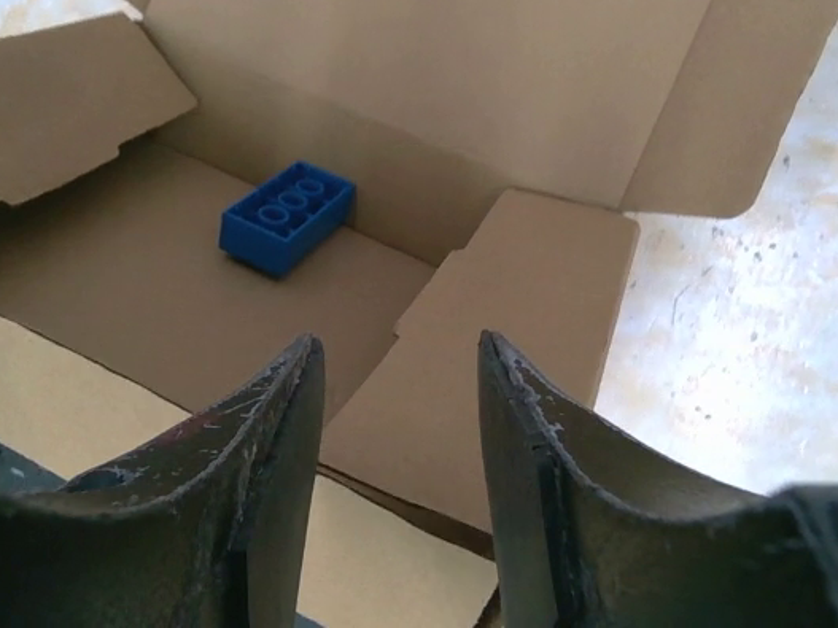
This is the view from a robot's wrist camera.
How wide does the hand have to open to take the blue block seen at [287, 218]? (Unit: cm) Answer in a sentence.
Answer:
From the image, the width of the blue block seen at [287, 218] is estimated at 3.7 cm.
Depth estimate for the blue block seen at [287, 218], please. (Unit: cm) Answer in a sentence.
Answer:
The camera is separated from the blue block seen at [287, 218] by 29.6 cm.
